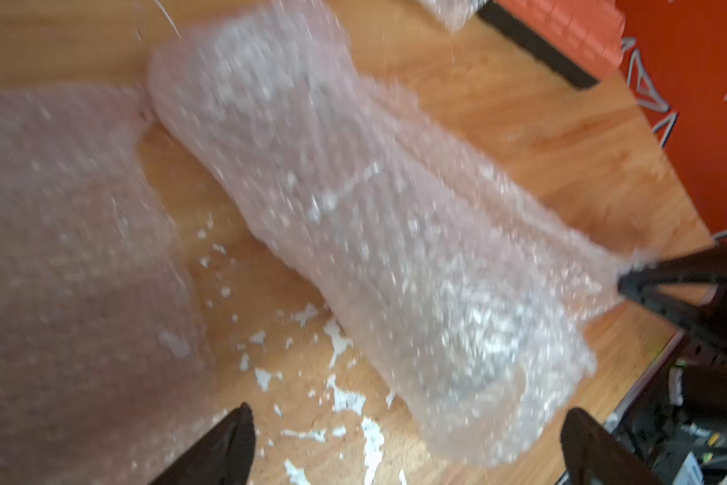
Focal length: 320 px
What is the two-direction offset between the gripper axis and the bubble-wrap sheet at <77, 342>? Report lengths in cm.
It's 17.7 cm left and 3.3 cm down in the gripper's frame.
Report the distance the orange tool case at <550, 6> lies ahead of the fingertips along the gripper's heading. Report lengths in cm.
Still 35.9 cm.
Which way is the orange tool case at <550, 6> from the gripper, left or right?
Easy: right.
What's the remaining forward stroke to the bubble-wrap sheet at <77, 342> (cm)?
6.7 cm from the fingertips.
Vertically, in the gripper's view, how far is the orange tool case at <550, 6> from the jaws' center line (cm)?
You need 14.6 cm up.
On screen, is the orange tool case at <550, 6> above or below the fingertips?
In the picture, the orange tool case at <550, 6> is above the fingertips.
